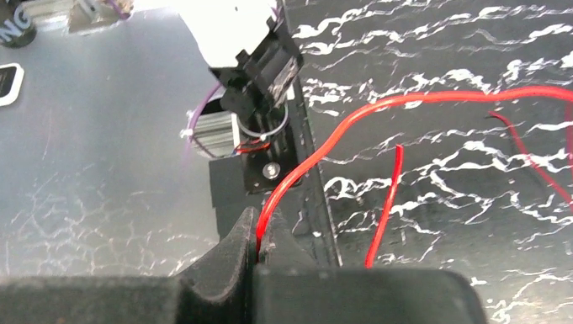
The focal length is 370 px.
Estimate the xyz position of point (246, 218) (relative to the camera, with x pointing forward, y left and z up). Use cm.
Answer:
(12.5, 1.4, -1.9)

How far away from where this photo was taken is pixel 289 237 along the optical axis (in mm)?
106

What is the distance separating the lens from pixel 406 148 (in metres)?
0.45

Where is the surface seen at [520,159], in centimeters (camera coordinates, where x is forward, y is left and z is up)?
(42.2, -27.0, 0.3)

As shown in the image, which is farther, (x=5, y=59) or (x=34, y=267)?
(x=5, y=59)

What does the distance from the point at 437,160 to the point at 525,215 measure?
107mm

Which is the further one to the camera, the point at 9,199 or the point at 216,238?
the point at 9,199

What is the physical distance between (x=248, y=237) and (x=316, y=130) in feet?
1.23

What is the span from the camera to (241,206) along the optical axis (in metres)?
0.43

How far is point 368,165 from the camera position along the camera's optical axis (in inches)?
17.32

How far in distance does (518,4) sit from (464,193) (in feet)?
1.03

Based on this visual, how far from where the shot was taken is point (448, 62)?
49.5 centimetres

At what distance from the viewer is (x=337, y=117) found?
0.47 m

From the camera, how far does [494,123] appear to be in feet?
1.47

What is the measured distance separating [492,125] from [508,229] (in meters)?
0.13

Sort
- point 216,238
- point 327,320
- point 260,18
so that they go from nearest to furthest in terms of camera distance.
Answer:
1. point 327,320
2. point 260,18
3. point 216,238

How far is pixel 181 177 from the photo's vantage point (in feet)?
1.51

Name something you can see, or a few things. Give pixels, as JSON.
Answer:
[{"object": "red cable", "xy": [431, 97]}]
